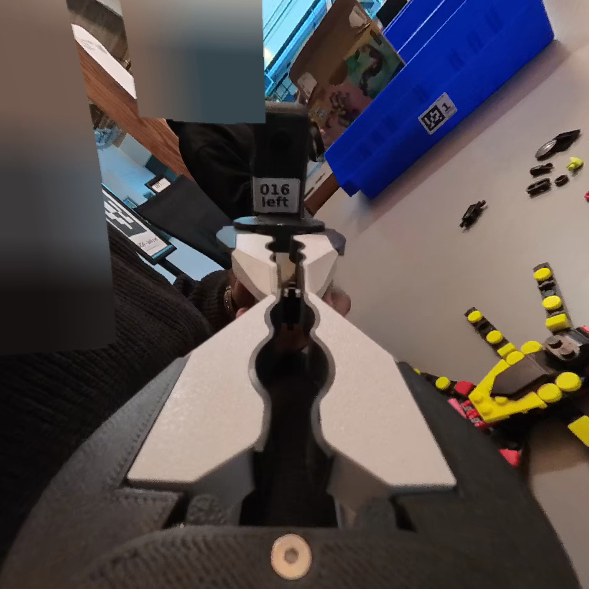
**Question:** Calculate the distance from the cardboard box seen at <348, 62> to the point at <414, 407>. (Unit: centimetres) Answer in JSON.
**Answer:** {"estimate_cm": 57.8}

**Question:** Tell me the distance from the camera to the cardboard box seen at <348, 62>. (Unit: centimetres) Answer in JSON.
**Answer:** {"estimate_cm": 52.5}

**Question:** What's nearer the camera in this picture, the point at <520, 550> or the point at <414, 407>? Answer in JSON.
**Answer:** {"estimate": "point at <520, 550>"}

